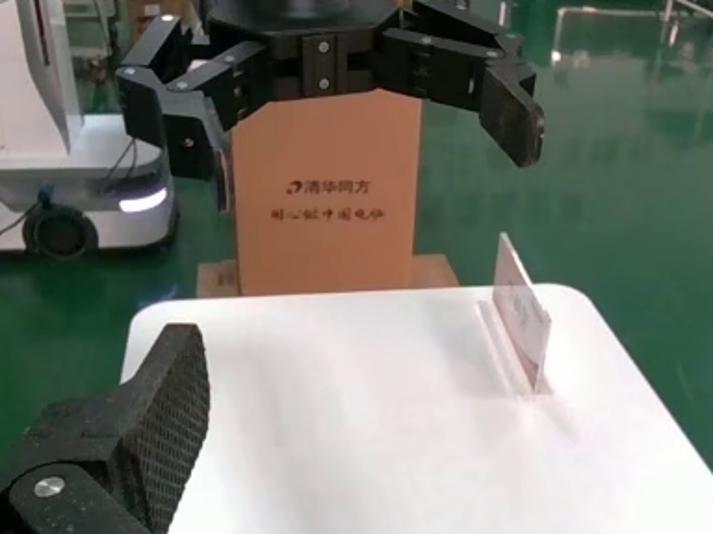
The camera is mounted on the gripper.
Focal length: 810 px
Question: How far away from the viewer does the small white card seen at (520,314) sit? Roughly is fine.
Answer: I'd say 36 inches.

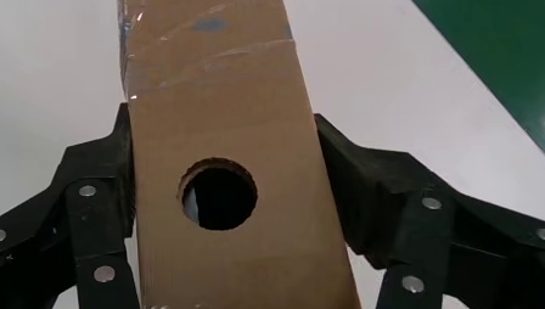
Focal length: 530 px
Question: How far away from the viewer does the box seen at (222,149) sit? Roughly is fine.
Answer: I'd say 5 inches.

